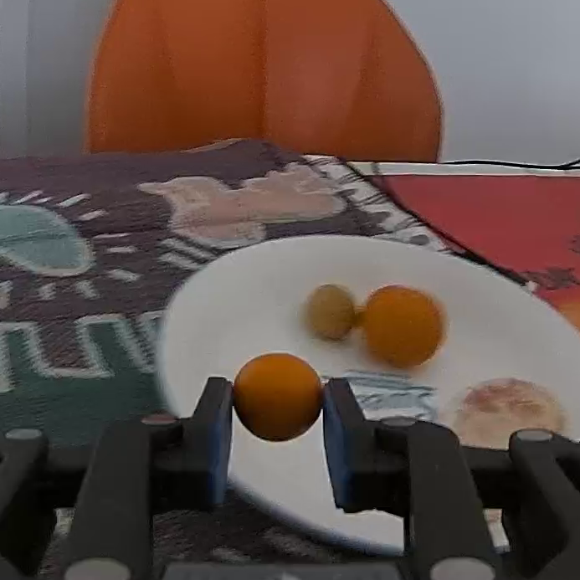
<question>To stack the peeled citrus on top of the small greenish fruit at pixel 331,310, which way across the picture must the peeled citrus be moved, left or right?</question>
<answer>Left</answer>
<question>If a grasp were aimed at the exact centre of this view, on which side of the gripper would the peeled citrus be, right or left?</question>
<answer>Right</answer>
